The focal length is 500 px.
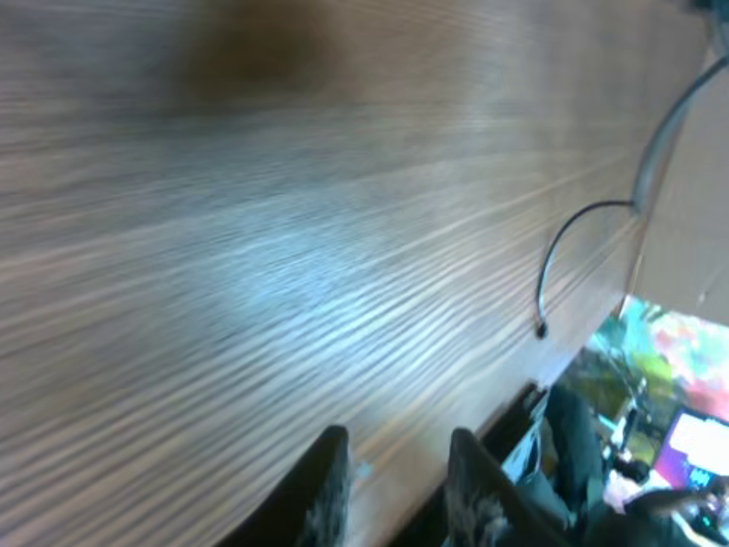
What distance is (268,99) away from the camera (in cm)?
13.8

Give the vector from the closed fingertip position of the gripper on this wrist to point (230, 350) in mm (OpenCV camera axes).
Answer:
(-49, -10, 66)

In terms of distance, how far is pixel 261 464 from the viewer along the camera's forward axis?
0.19m

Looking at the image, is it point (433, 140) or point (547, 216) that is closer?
point (433, 140)

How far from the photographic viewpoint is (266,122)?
14.0 centimetres

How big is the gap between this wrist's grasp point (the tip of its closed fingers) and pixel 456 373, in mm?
231

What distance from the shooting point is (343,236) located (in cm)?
18.3

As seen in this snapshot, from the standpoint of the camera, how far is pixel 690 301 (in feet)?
2.33

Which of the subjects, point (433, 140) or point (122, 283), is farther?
point (433, 140)

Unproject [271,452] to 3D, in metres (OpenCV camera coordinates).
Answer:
(-0.036, 0.070, 0.195)

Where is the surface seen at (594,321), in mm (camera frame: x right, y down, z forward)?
(308, 64, 633)

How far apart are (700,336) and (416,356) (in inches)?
87.68

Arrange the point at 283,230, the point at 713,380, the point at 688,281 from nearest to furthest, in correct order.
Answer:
the point at 283,230 → the point at 688,281 → the point at 713,380

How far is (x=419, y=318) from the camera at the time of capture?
0.25 m

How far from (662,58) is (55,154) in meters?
0.52

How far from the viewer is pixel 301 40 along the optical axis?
0.14 metres

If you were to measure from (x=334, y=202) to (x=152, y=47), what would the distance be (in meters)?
0.08

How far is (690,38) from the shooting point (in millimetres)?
504

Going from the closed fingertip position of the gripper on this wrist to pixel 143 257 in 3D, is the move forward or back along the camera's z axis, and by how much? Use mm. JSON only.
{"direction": "forward", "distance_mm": 33}

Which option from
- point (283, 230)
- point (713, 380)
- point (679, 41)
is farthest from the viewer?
point (713, 380)

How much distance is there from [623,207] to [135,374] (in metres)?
0.54

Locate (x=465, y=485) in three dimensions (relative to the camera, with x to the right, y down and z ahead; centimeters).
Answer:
(1.5, 3.1, 7.2)

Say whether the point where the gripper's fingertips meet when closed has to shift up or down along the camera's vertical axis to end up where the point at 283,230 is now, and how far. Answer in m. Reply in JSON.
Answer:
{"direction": "up", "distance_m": 0.048}

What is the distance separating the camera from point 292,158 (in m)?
0.15

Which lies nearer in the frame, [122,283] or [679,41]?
[122,283]

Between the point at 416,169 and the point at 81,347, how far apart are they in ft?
0.44

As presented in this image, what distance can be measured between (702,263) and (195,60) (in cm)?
78.0
